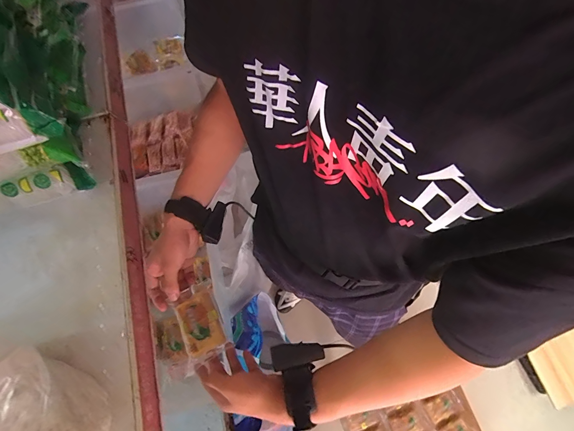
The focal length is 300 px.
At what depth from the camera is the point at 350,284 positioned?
45.4 cm

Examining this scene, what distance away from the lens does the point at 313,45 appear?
0.218 m

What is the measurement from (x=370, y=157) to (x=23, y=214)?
45.0cm

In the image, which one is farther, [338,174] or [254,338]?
[254,338]

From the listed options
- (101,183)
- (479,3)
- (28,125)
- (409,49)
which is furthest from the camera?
(101,183)

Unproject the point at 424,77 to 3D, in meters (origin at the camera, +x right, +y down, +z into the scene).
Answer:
(0.086, -0.087, 0.189)

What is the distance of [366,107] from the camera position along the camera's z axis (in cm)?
23.0

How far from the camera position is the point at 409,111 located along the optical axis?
0.206 m

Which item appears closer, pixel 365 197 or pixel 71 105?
pixel 365 197

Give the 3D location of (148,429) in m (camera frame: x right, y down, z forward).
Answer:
(-0.152, 0.235, 0.330)

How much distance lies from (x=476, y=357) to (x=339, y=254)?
0.175 m

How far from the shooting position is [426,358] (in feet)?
1.132

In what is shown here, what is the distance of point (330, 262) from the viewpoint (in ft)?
1.325

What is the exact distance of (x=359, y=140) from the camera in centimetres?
25.8

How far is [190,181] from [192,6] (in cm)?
23.6

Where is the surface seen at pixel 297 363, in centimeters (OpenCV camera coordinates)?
(1.4, 19.5, 39.6)

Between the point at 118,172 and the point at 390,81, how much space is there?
0.395 m

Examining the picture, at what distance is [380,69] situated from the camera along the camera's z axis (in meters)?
0.204

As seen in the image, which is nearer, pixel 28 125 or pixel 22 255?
pixel 28 125

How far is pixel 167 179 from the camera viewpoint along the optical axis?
696mm

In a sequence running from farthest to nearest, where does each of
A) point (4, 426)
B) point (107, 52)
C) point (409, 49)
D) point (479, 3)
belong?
point (107, 52)
point (4, 426)
point (409, 49)
point (479, 3)

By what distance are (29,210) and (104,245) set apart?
11.1cm

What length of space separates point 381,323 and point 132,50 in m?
0.981
